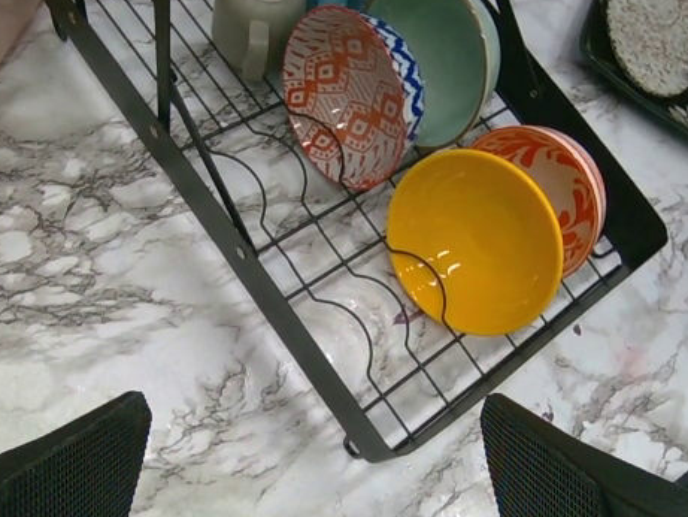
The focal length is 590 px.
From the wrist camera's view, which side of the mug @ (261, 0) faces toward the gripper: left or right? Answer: right
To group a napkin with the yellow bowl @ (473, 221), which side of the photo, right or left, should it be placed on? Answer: right
